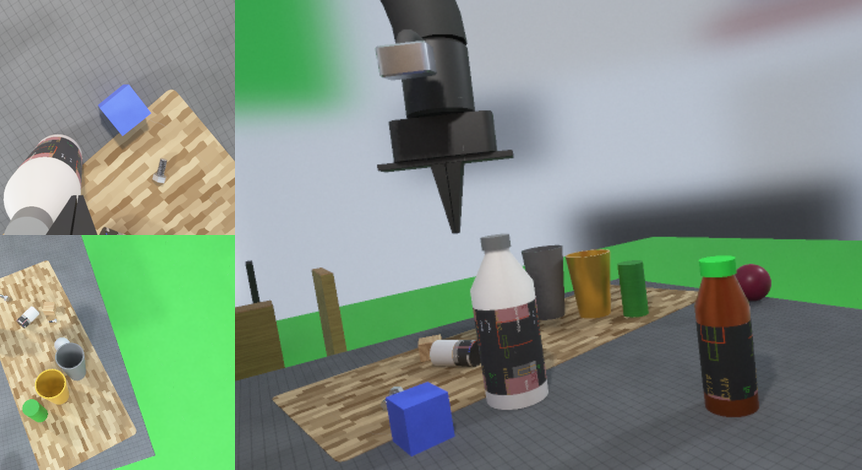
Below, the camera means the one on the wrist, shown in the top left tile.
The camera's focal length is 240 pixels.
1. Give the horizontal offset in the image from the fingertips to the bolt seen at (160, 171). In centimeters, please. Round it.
Lining my fingers up with the bolt seen at (160, 171) takes a sideways move of 10 centimeters right.
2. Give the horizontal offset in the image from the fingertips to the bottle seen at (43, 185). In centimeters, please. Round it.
Lining my fingers up with the bottle seen at (43, 185) takes a sideways move of 3 centimeters left.
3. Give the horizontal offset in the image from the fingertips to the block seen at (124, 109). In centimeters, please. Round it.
Lining my fingers up with the block seen at (124, 109) takes a sideways move of 5 centimeters right.
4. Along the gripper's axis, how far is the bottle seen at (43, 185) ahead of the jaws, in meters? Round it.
Only counting the approach direction, the bottle seen at (43, 185) is forward of the fingertip plane by 0.04 meters.
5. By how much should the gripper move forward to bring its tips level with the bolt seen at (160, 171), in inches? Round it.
Only counting the approach direction, the bolt seen at (160, 171) is forward of the fingertip plane by 7 inches.
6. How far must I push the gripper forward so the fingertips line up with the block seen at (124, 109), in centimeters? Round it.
The approach depth from the fingertips to the block seen at (124, 109) is about 14 centimeters.
